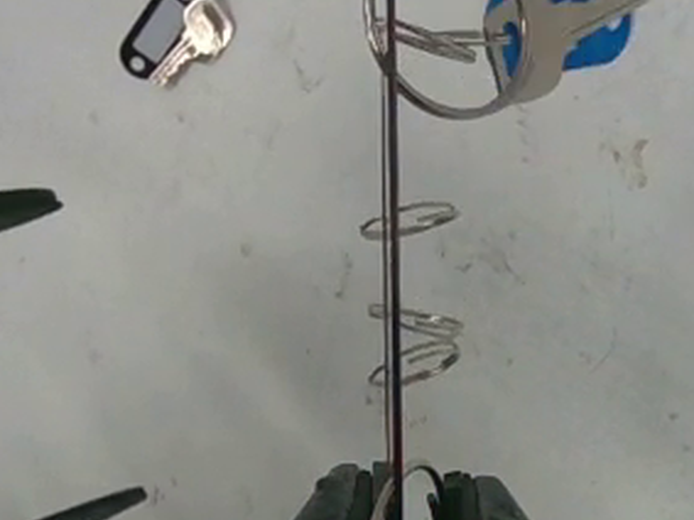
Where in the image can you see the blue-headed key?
(557, 30)

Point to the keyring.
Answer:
[427,214]

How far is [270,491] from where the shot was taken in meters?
0.450

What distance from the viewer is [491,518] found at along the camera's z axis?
111 millimetres

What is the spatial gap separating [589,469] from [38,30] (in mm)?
398

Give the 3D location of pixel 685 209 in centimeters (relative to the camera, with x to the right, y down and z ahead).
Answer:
(10.5, -1.5, 32.4)

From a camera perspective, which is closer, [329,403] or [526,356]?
[526,356]

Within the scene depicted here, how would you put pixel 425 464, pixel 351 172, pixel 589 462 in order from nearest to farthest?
pixel 589 462
pixel 425 464
pixel 351 172

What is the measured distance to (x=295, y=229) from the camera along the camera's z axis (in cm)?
44.8

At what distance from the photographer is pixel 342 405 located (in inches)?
16.65

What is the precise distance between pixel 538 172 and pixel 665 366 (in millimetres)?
81

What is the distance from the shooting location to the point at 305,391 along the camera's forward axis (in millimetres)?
439

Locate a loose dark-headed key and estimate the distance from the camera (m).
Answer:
(175, 35), 0.504 m

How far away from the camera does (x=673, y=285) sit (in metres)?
0.325

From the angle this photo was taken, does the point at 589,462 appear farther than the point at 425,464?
No

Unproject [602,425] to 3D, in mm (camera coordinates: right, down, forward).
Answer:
(84, 54, 340)

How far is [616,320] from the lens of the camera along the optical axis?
1.111 feet

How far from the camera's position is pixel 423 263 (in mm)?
398
